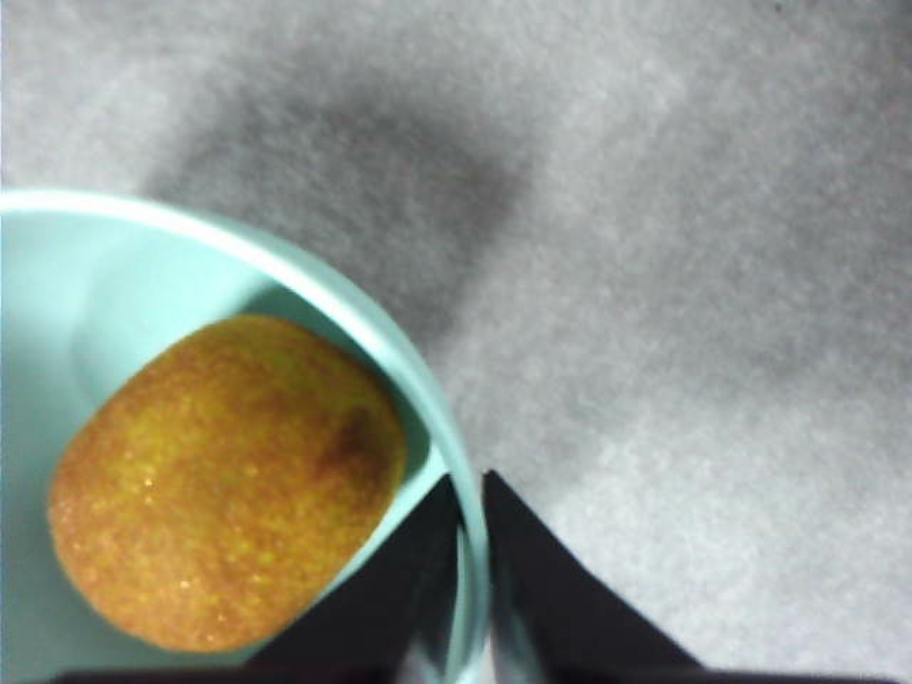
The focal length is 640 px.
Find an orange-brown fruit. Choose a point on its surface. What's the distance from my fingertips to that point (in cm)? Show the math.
Where the fingertips would meet: pixel (472, 494), depth ≈ 12.3 cm
Orange-brown fruit: pixel (221, 478), depth ≈ 10.1 cm
Forward = object depth - fingertip depth = 10.1 - 12.3 = -2.2 cm
Right of the fingertips ≈ -3.9 cm
Down from the fingertips ≈ -0.8 cm
Straight-line distance = sqrt(forward^2 + right^2 + down^2) = sqrt((-2.2)^2 + (-3.9)^2 + (-0.8)^2) = 4.5 cm
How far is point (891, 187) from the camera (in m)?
0.124
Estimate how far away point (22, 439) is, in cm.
13.4
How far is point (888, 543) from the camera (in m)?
0.145
